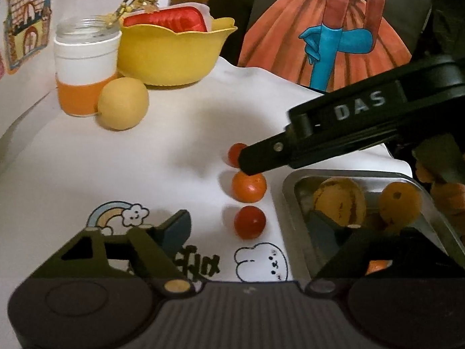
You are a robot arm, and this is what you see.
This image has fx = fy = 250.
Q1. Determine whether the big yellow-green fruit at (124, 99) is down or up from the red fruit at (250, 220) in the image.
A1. up

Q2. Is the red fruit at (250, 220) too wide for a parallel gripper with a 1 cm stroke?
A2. yes

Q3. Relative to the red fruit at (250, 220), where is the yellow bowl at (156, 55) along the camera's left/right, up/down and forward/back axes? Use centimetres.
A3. left: 11.9, up: 17.3, forward: 10.4

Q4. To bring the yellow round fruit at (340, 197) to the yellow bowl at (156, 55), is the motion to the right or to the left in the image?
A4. left

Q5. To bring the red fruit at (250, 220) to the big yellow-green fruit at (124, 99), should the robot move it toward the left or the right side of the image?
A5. left

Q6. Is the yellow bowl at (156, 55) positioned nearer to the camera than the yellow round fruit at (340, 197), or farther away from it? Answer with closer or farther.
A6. farther

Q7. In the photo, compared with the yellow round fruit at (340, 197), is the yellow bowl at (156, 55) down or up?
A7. up

